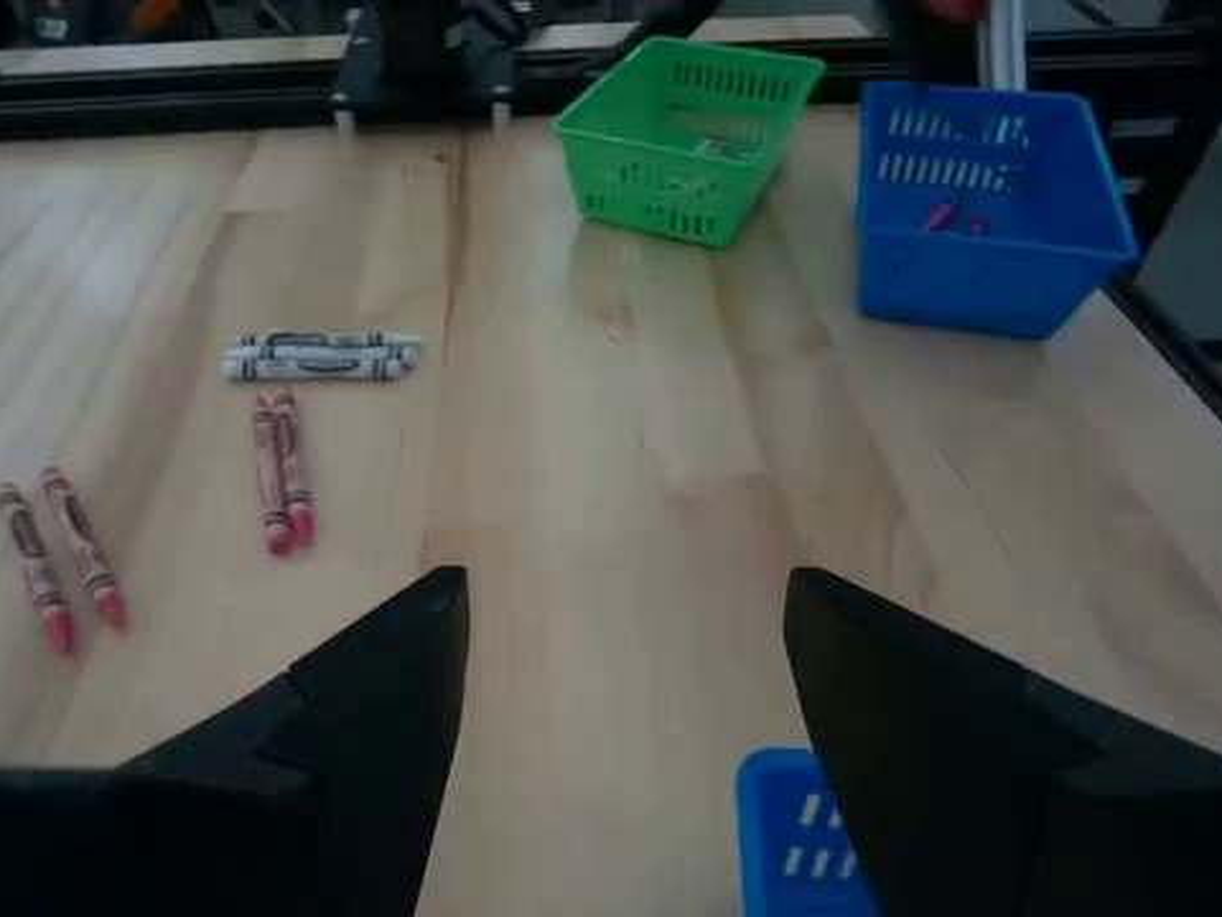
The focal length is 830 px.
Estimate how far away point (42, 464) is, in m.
0.344
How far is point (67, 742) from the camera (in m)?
0.256
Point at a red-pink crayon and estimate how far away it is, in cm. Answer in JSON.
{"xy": [62, 497], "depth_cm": 32.4}
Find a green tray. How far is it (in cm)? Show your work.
Pixel: (660, 166)
Edges: (566, 111), (780, 156)
Size in pixels = sqrt((780 - 566)^2 + (156 - 111)^2) = 219 px
Physical size: about 11.7 cm
Depth = focal length * physical size / size in pixels = 830 * 11.7 / 219 = 44.3 cm
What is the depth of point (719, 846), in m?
0.230
